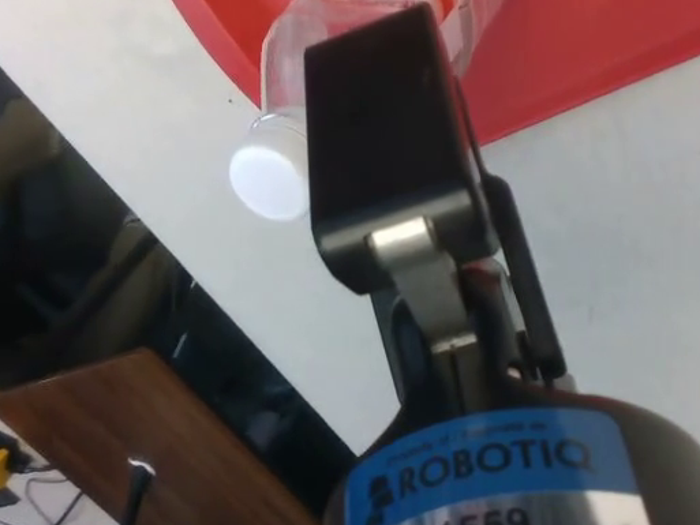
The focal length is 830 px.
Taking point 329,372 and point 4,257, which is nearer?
point 329,372

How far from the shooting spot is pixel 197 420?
3.073ft

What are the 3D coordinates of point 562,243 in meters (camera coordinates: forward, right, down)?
(0.533, 0.136, -0.012)

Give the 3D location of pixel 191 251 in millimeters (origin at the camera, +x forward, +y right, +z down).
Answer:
(684, -130, -9)

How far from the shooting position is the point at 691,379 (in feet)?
1.865

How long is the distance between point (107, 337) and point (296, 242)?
0.926 meters

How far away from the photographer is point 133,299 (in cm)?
149.3

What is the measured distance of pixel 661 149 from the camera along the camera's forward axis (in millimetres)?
464

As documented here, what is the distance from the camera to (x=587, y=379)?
606 millimetres

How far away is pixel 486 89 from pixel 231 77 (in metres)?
0.154

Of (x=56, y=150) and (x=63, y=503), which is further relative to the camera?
(x=56, y=150)

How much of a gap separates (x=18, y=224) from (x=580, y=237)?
138.3 cm

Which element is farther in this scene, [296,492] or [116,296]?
[116,296]

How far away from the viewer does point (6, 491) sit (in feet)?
4.438

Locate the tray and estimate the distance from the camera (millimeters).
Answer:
[622,25], 423 millimeters

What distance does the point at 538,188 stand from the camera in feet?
1.678

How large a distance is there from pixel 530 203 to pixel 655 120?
0.310 ft

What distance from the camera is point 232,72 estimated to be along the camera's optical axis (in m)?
0.506
